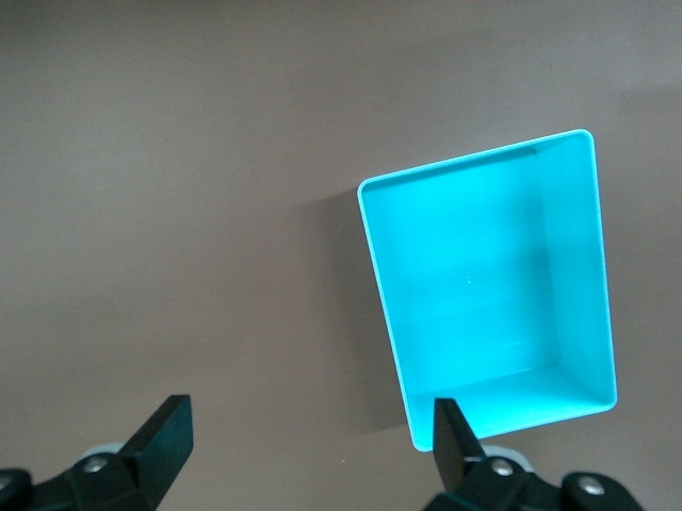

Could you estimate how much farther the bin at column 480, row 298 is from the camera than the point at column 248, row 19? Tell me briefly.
Around 3.0 inches deeper.

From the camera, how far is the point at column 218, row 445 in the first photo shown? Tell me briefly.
Roughly 22.7 inches.

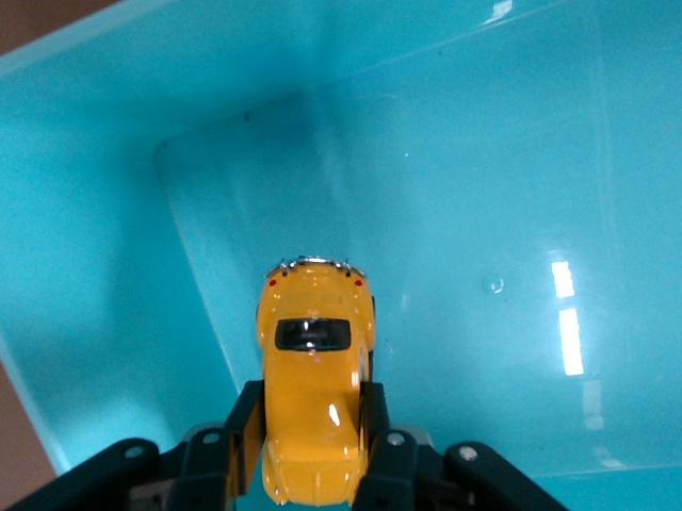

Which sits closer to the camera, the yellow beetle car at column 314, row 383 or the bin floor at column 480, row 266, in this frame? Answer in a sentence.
Pretty sure it's the yellow beetle car.

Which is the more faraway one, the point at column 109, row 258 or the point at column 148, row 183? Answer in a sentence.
I'd go with the point at column 148, row 183.

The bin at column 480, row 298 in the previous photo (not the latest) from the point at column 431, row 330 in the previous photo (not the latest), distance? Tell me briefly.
Around 3.0 inches.

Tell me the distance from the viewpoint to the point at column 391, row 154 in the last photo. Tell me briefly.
Roughly 7.5 inches from the viewpoint.

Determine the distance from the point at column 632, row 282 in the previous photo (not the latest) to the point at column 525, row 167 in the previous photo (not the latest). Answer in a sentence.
The distance is about 8.6 inches.

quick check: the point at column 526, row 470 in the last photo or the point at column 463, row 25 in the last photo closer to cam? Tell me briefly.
The point at column 463, row 25 in the last photo.

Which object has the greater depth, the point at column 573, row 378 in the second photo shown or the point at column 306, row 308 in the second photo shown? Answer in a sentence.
The point at column 573, row 378 in the second photo shown is farther.

